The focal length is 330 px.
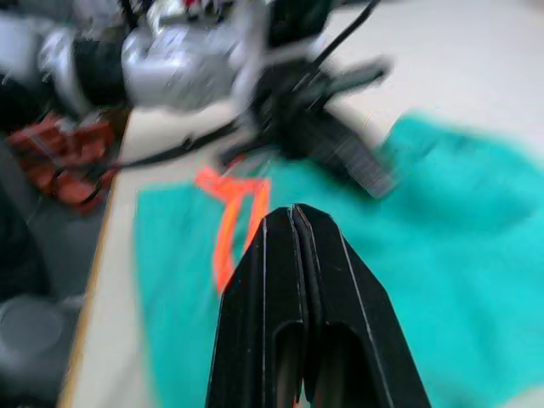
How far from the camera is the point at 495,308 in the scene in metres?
0.147

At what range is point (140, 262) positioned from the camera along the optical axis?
208 millimetres

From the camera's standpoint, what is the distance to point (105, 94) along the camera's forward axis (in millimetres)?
251

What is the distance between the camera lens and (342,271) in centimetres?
6.6

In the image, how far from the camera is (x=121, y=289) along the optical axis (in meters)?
0.210

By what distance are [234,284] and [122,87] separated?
0.766ft

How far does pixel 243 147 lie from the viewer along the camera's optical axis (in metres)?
0.253

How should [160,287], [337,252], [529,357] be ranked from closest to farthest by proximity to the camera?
[337,252], [529,357], [160,287]

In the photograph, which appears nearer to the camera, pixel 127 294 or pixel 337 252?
pixel 337 252

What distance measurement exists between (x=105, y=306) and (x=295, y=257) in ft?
0.583

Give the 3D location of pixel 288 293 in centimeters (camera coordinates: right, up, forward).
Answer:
(0.3, -1.7, 6.1)

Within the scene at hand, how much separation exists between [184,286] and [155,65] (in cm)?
16.0

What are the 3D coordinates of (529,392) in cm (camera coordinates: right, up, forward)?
(10.0, -7.4, 12.9)

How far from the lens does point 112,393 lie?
162 millimetres

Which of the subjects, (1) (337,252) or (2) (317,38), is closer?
(1) (337,252)

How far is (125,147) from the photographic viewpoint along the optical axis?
0.361 meters

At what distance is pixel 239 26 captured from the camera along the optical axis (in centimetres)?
21.8

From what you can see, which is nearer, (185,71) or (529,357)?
(529,357)

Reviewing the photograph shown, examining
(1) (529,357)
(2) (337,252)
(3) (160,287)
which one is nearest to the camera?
(2) (337,252)

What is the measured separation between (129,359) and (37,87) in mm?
207

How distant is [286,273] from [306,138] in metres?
0.144

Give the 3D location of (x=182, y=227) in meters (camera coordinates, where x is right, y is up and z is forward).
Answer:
(-0.058, -0.016, 0.216)
